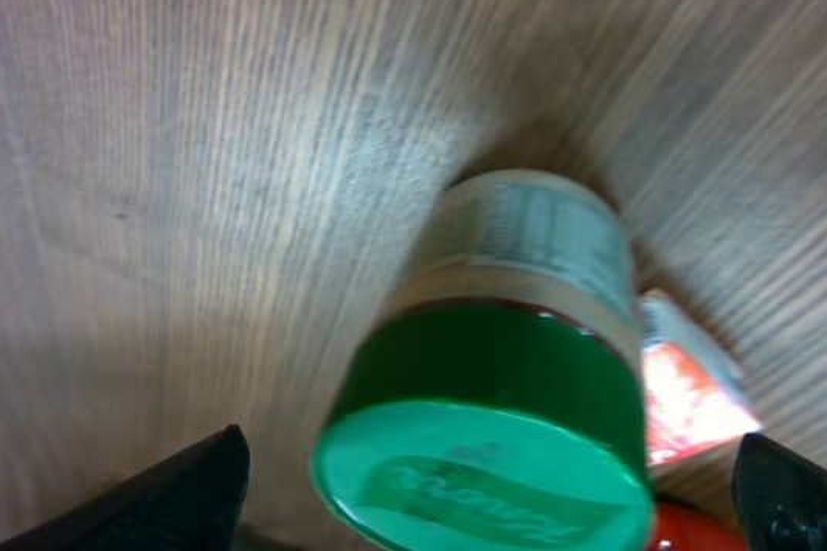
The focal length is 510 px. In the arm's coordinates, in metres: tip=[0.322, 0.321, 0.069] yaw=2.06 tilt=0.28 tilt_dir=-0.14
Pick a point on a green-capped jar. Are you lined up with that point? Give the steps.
Green-capped jar: at (480, 457)
Where the gripper would land: (489, 454)
Error right in the picture ≈ 0.000 m
Error up in the picture ≈ 0.006 m
Picture right, in the arm's axes = (cos(yaw), sin(yaw)) = (cos(2.06), sin(2.06)) = (-0.470, 0.883)
Picture up, in the arm's axes = (-sin(yaw), cos(yaw)) = (-0.883, -0.470)
Move = error right × picture right + error up × picture up = 0.000 × (-0.470, 0.883) + 0.006 × (-0.883, -0.470) = (-0.005, -0.003) m
New position = tip + move = (0.322, 0.321) + (-0.005, -0.003) = (0.317, 0.318) m
Distance to move = √((-0.005)² + (-0.003)²) = 0.006 m
Lined up (within 0.02 m)? 0.006 < 0.02, so yes
